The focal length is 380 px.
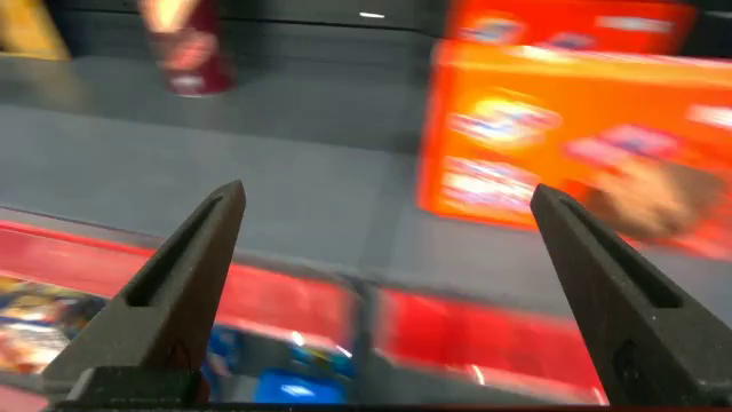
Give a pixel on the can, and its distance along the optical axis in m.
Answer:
[188,52], 0.349 m

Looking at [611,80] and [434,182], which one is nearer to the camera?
[611,80]

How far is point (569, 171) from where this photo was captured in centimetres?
20.2

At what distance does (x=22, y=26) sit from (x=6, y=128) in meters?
0.222

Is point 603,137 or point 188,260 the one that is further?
point 603,137

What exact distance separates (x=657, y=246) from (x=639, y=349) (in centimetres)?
19.4

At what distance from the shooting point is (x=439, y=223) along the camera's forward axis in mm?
235

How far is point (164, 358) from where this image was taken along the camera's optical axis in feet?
0.226

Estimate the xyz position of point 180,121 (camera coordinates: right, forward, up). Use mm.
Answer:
(-169, 338, 76)

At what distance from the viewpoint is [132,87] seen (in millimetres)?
397

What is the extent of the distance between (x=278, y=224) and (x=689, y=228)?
0.243 meters

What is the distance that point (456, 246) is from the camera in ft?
0.723

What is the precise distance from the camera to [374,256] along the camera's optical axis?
21.4cm

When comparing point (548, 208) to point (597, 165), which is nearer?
point (548, 208)

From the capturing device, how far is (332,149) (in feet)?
0.996

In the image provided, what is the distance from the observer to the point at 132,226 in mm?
233

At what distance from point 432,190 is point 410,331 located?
0.082 meters

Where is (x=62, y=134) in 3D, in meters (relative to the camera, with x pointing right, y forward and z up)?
(-0.262, 0.319, 0.061)

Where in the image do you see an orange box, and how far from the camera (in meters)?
(572, 136), 0.189 meters
